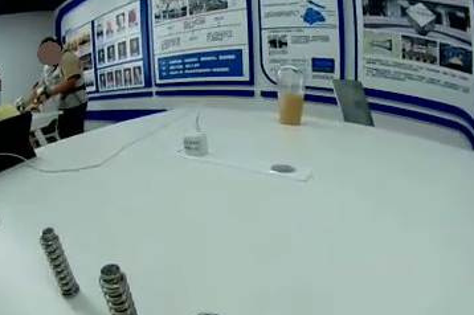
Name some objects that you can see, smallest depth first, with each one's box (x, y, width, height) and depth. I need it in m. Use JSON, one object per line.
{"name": "white power strip", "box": [177, 150, 135, 33], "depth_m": 0.409}
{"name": "white power adapter", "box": [183, 132, 25, 24], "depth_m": 0.492}
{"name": "plastic cup", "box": [277, 65, 26, 61], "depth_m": 0.725}
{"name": "black laptop", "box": [332, 79, 41, 47], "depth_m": 1.008}

